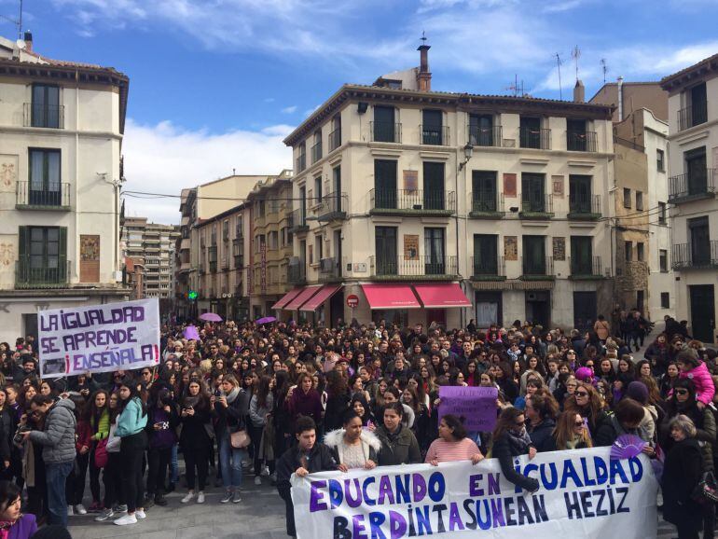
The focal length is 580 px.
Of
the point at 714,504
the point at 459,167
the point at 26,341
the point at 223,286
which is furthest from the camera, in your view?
the point at 223,286

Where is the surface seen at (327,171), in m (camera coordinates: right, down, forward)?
(-1.71, -5.39, 31.92)

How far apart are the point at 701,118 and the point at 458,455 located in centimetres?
2766

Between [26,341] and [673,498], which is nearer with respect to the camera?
[673,498]

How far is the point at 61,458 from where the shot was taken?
6.93 meters

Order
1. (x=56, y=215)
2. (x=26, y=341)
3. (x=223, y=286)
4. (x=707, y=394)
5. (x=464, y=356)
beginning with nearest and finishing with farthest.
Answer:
(x=707, y=394)
(x=464, y=356)
(x=26, y=341)
(x=56, y=215)
(x=223, y=286)

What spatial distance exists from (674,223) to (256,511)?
27.6m

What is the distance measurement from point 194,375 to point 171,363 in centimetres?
281

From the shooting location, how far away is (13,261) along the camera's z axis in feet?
79.7

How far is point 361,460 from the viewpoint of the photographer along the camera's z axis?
601 cm

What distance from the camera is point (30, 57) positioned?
30.4 meters

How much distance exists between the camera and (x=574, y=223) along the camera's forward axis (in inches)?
1254

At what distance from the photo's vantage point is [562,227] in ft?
104

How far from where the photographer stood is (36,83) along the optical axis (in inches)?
979

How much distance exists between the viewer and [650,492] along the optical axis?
20.8ft

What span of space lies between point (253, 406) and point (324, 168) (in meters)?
24.7

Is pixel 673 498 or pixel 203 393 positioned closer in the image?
pixel 673 498

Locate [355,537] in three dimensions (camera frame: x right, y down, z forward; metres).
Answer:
(-0.03, 2.64, 5.74)

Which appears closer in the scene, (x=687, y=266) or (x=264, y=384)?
(x=264, y=384)

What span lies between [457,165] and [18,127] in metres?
20.4

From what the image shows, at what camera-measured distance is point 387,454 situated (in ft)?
20.4

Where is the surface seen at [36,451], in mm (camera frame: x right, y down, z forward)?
(-4042, 2287, 7305)

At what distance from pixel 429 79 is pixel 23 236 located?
21992mm
